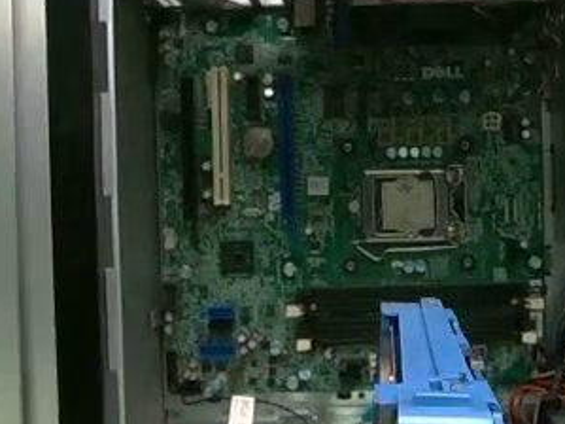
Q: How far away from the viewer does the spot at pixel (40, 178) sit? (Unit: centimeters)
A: The spot at pixel (40, 178) sits about 51.1 cm away.
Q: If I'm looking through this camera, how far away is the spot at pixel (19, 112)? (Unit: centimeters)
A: The depth is 51.1 cm.
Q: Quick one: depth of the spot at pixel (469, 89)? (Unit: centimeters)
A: Close to 46.1 cm.
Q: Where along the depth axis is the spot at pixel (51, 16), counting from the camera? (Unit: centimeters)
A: Roughly 32.9 cm.
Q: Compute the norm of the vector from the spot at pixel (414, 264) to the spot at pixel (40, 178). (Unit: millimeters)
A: My estimate is 250 mm.
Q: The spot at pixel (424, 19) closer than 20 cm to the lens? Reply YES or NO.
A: NO
